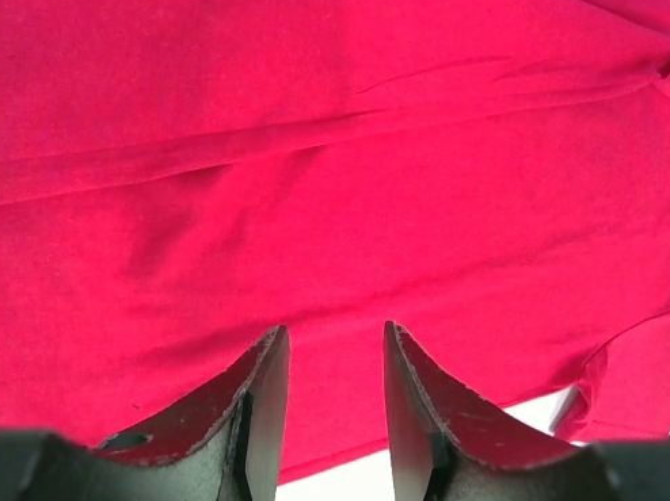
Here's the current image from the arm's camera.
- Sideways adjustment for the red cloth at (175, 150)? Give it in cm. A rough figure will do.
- Best guess: 7 cm to the left.
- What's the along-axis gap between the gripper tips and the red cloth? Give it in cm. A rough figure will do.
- Around 11 cm to go.
